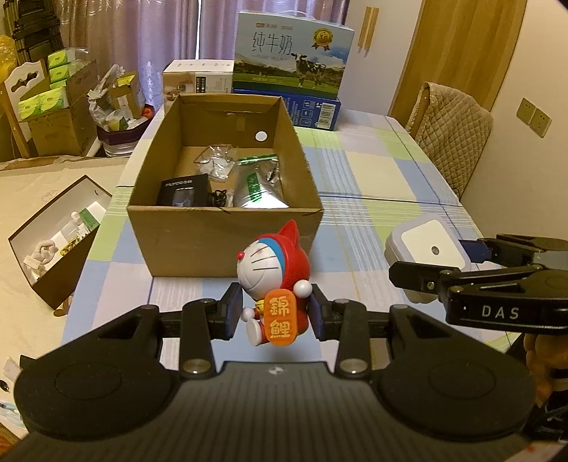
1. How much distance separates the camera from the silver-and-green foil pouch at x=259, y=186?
40.6 centimeters.
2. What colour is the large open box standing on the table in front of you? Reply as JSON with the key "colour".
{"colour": "brown"}
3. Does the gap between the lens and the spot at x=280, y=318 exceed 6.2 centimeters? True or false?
True.
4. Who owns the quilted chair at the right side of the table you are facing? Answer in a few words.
Can't tell from the photo
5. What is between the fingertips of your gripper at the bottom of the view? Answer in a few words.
A small colourful toy figure
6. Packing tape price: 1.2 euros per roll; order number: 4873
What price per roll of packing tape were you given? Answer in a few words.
1.2 euros per roll
